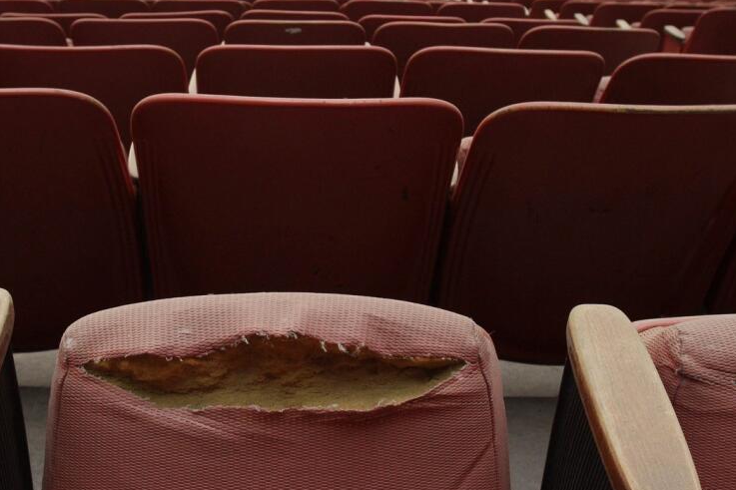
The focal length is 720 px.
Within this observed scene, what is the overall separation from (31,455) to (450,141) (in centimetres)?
117

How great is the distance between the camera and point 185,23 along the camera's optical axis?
2.62 m

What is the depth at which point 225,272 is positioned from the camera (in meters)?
1.55

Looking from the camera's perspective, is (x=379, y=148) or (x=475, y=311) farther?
(x=475, y=311)

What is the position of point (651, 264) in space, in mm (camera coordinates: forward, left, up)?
(1617, -591, -34)

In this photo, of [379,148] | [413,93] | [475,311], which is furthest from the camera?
[413,93]

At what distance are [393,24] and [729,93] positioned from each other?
121cm

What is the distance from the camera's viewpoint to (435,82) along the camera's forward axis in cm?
210

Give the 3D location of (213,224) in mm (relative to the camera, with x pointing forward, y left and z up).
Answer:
(1456, 321, 45)

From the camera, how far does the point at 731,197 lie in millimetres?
1554

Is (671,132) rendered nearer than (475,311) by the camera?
Yes

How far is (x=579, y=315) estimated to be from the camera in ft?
2.98

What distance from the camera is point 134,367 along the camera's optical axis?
834 millimetres

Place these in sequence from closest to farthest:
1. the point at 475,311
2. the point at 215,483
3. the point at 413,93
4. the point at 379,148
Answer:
the point at 215,483 < the point at 379,148 < the point at 475,311 < the point at 413,93

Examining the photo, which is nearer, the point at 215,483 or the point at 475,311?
the point at 215,483

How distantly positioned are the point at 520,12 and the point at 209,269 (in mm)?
3345

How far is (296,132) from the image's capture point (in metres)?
1.27

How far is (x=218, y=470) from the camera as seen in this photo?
2.71 ft

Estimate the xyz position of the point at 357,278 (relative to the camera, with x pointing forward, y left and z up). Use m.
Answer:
(1.56, 0.03, -0.07)

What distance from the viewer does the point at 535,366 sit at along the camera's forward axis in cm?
207

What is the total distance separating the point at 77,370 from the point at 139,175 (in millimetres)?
641

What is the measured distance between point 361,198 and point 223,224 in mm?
288

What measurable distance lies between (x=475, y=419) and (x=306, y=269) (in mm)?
706
